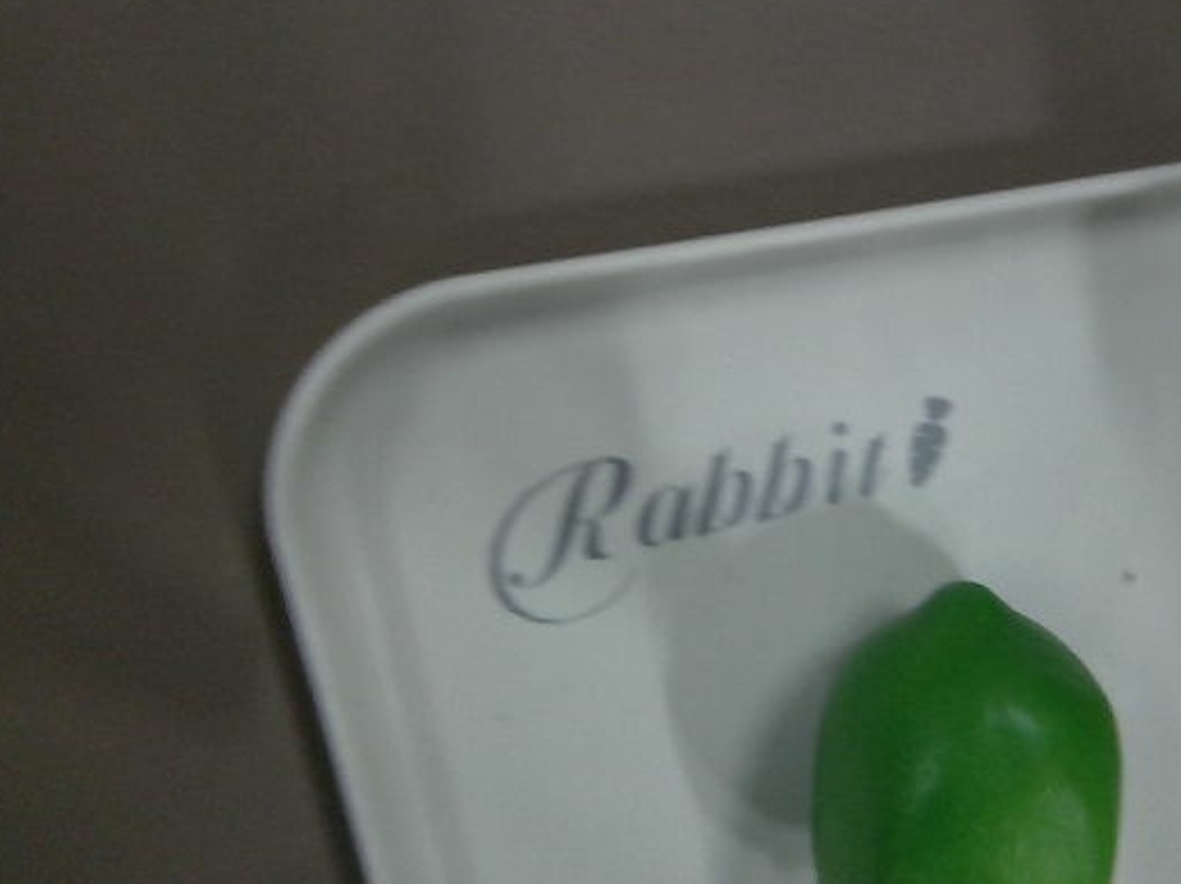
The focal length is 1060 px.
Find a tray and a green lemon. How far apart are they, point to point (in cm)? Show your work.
Tray: at (595, 505), depth ≈ 18.2 cm
Green lemon: at (967, 741), depth ≈ 16.4 cm
Difference across the image ≈ 6.8 cm
Depth difference = 18.2 - 16.4 = 1.8 cm
Straight-line distance = sqrt(difference across the image^2 + depth difference^2) = sqrt(6.8^2 + 1.8^2) = 7.0 cm
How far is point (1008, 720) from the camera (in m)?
0.166
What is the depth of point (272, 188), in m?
0.158
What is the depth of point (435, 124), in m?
0.163
